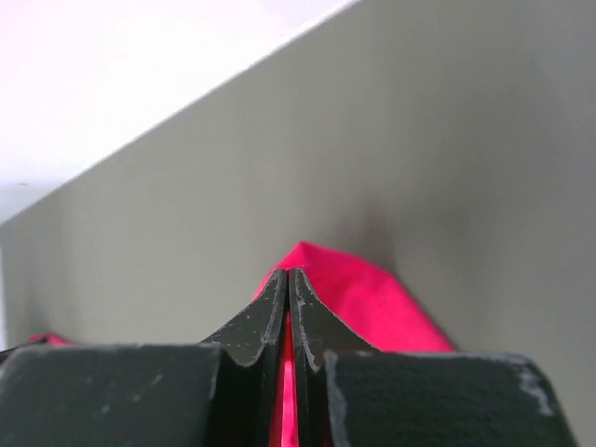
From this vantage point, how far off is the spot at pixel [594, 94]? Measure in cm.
12.8 cm
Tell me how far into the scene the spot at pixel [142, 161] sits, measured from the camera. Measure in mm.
316 mm
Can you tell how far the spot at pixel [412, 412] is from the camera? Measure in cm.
3.0 cm
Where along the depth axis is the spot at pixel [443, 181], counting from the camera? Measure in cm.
16.1 cm
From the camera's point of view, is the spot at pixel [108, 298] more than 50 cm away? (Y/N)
N
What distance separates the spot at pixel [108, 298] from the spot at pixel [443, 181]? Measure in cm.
33.4 cm
